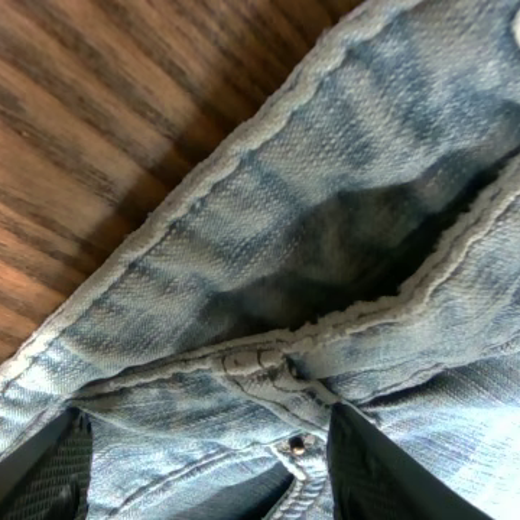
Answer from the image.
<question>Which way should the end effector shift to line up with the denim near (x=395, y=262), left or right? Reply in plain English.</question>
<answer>Right, as far as I can tell.</answer>
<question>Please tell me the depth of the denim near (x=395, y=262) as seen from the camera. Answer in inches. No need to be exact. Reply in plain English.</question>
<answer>3 in.</answer>
